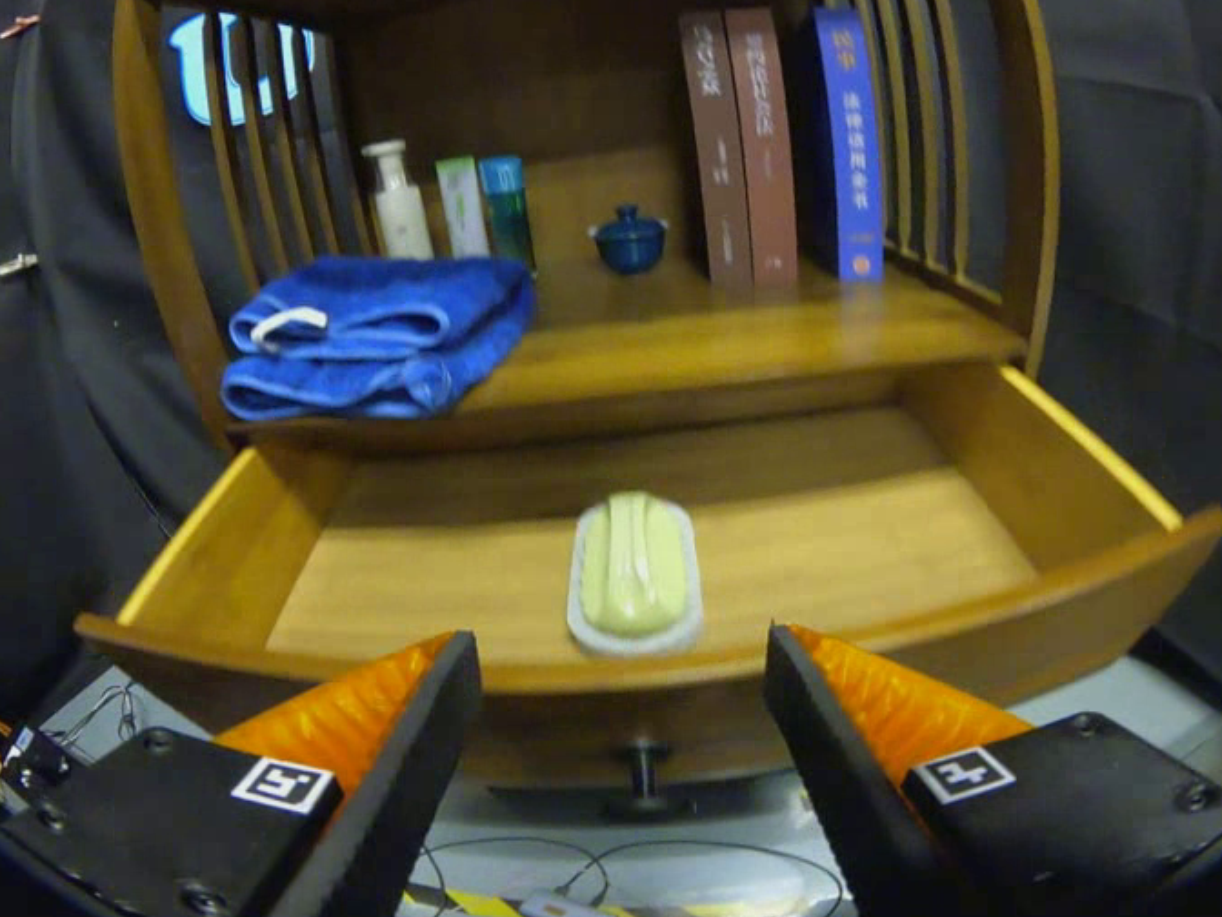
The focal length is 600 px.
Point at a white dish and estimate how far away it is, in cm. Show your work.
Position in the image: (631, 572)
Edges: (568, 574), (701, 574)
Size in the image = 701 - 568 = 133 px
Actual size: about 7.6 cm
Distance = focal length * actual size / size in the image = 600 * 7.6 / 133 = 34.3 cm
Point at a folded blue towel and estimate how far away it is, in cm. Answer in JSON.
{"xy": [379, 337], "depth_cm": 33.0}
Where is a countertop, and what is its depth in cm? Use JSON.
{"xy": [757, 341], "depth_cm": 36.3}
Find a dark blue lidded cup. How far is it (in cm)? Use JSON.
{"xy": [631, 239], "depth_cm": 49.7}
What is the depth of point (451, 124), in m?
0.552
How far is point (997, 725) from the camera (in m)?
0.075
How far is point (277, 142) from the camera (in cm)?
40.6
